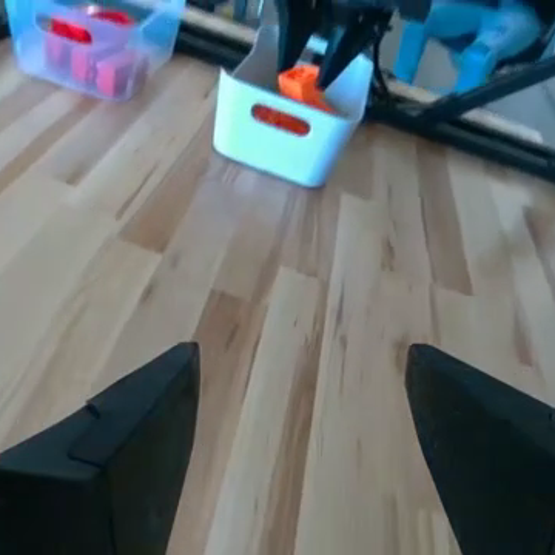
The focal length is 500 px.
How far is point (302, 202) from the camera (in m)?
0.478
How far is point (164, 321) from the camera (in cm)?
32.8
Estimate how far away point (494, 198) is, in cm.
59.5
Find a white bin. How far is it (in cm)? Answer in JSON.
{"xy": [296, 156], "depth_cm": 47.8}
